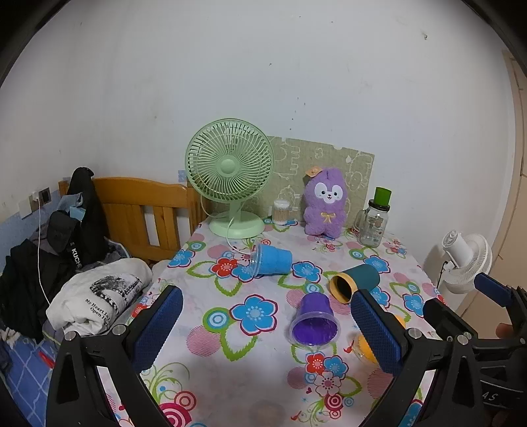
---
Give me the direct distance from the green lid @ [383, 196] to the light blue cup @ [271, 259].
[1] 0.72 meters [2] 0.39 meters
2
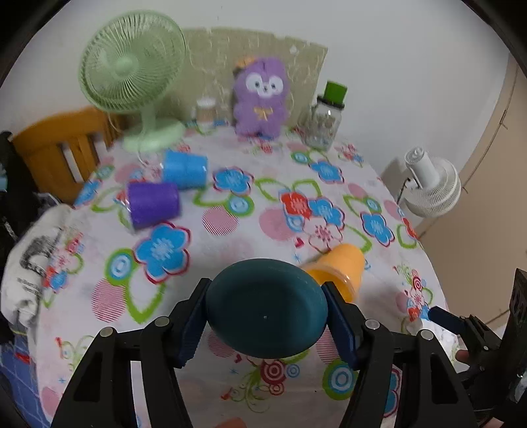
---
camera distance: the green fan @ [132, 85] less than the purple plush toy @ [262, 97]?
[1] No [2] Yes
2
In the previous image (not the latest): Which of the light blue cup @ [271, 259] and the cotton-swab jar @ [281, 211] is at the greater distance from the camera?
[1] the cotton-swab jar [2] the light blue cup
1
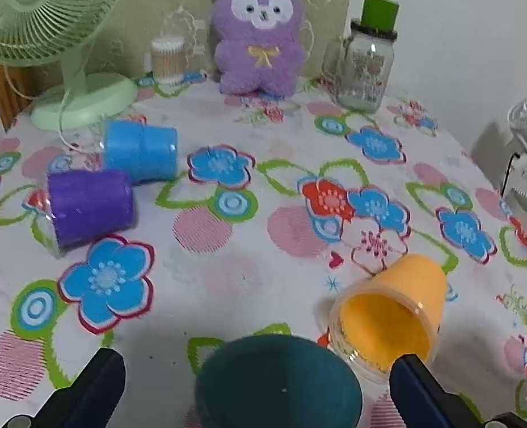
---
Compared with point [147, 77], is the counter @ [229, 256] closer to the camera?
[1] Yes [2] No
1
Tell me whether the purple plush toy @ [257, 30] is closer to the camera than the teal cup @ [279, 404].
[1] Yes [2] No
2
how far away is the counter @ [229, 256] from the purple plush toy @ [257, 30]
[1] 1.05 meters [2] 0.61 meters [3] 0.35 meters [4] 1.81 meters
3
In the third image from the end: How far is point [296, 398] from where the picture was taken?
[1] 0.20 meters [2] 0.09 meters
1
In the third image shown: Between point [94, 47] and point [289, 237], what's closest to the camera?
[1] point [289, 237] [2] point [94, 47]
1
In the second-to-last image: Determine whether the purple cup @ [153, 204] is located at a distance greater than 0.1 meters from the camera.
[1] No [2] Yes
2
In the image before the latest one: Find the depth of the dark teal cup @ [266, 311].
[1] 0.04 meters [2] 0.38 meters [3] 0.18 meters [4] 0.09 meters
4
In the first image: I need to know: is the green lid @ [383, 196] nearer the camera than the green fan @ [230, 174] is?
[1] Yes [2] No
2
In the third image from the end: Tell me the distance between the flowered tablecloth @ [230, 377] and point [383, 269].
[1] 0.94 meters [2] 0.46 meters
2
